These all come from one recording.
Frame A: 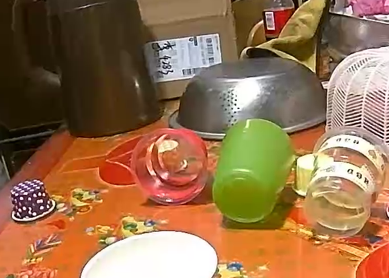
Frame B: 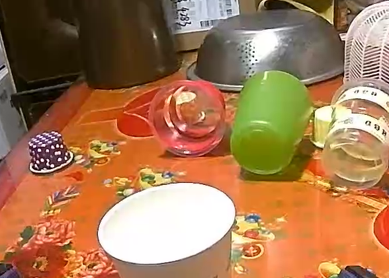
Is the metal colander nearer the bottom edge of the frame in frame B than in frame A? No.
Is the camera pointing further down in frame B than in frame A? Yes.
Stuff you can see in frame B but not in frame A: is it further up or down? Down.
